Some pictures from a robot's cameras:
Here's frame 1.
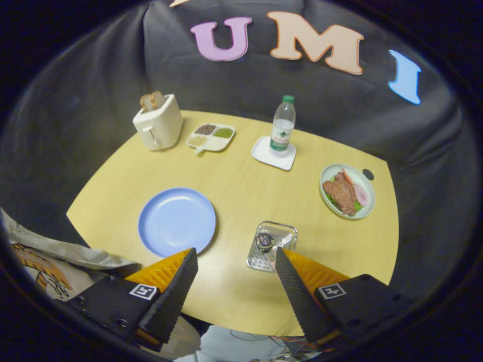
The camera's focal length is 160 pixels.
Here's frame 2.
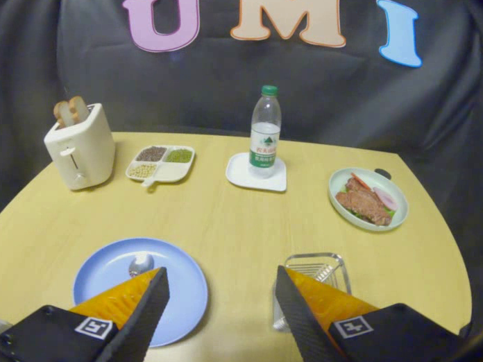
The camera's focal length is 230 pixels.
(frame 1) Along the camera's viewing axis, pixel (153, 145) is 21.0 in out.
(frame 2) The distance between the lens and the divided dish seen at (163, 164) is 20.8 in.
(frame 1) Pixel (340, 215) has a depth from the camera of 14.7 in.
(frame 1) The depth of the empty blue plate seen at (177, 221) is 15.1 in.
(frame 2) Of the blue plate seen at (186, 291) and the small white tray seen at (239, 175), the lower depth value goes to the blue plate.
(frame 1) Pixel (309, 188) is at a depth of 17.6 in.
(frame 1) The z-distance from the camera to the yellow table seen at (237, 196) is 17.1 in.
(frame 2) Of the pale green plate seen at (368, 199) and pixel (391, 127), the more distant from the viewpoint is pixel (391, 127).
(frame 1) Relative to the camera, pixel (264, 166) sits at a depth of 19.5 in.
